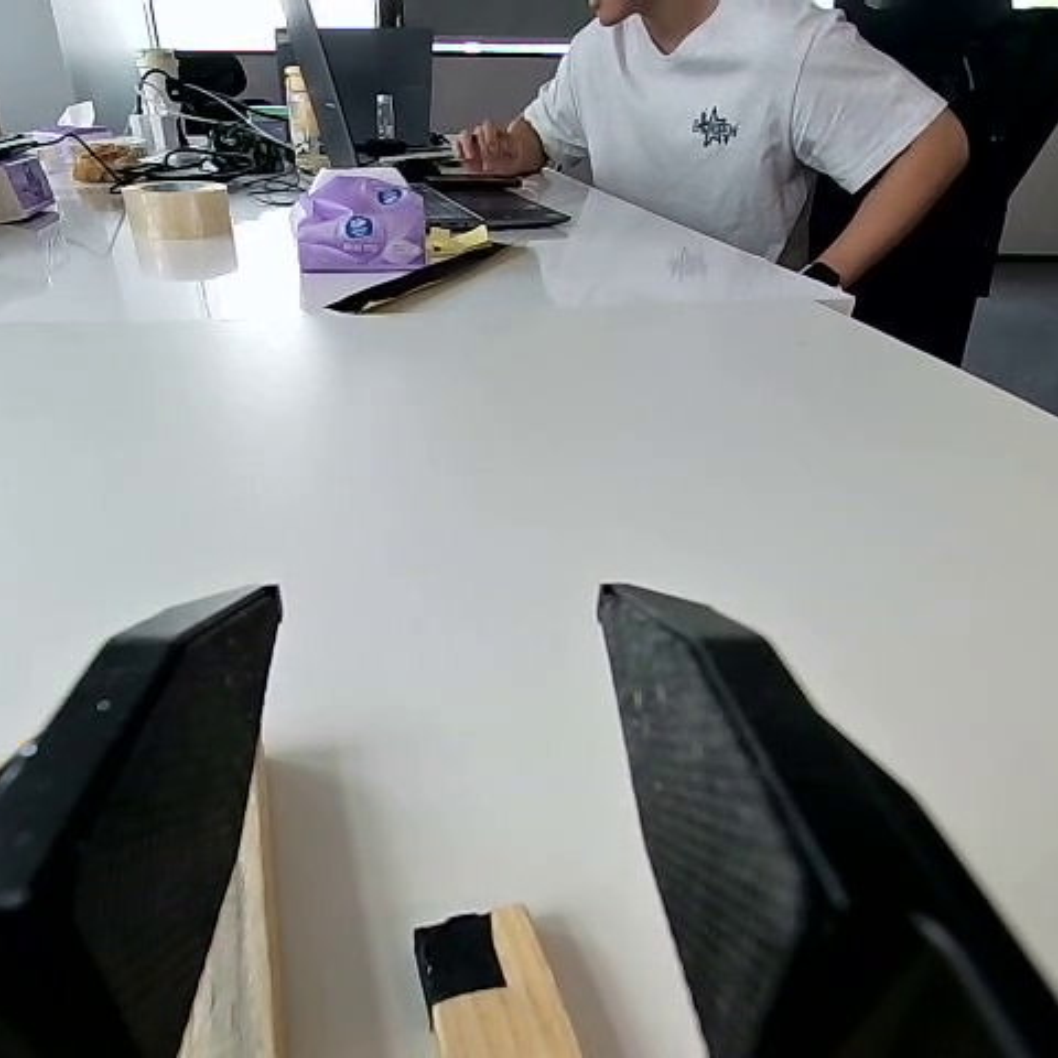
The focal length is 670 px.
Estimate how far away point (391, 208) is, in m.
0.573
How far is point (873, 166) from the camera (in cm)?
81.1
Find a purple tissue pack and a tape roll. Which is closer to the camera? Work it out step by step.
Purple tissue pack: at (360, 221), depth ≈ 58.0 cm
Tape roll: at (175, 208), depth ≈ 70.2 cm
Comparison: 58.0 < 70.2
Closer to the camera: purple tissue pack
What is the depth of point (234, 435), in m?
0.333
